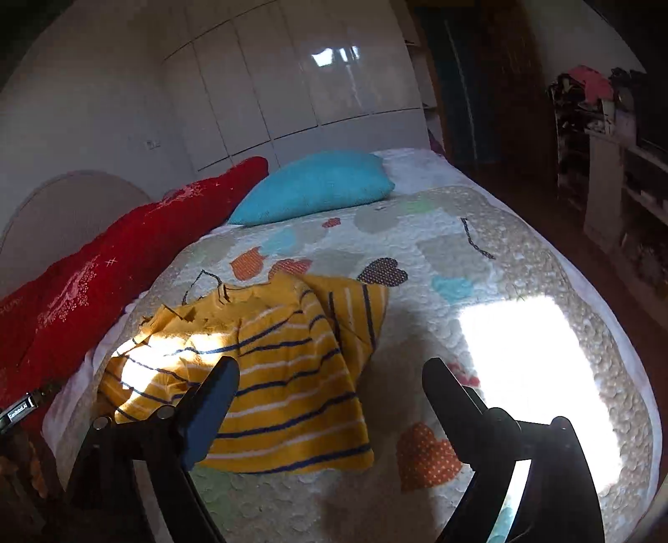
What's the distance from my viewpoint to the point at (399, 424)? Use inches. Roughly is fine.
Roughly 8 in.
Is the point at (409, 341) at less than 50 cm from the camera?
Yep.
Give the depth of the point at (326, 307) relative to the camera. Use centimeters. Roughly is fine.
Roughly 30 cm.
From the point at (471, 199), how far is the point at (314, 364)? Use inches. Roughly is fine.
Roughly 19 in.
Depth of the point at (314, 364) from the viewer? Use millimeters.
Roughly 217 mm.
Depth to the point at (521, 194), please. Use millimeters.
Roughly 1684 mm.
